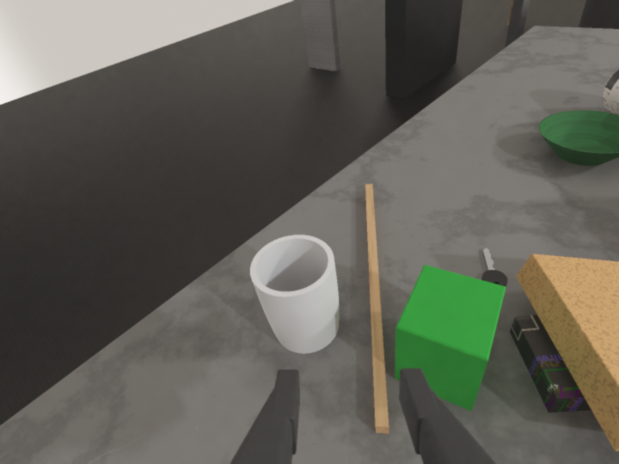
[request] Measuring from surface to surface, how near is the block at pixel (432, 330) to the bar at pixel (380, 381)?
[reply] 0.7 cm
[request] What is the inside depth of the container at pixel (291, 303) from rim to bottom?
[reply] 7.2 cm
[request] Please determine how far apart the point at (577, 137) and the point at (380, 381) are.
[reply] 40.5 cm
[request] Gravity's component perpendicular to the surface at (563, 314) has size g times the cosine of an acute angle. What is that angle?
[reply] 75 deg
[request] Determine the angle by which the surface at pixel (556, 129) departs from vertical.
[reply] 41 deg
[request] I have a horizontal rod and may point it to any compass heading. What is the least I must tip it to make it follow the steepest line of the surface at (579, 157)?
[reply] 50 deg
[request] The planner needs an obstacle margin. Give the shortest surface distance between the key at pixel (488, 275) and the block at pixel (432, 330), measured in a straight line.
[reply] 5.2 cm
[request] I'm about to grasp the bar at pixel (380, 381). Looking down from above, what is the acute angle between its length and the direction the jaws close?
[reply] 86 deg
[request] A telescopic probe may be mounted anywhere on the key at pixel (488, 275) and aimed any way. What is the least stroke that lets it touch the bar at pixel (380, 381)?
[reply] 8.7 cm
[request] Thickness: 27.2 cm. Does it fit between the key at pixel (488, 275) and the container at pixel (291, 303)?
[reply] no
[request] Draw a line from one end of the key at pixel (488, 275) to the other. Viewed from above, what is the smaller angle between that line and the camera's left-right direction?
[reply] 72 deg
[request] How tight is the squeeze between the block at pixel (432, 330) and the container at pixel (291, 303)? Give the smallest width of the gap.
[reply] 5.1 cm
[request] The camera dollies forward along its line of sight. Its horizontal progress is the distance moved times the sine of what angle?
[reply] 50 deg
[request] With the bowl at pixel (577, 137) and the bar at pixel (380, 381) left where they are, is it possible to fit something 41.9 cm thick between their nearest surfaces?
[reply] no
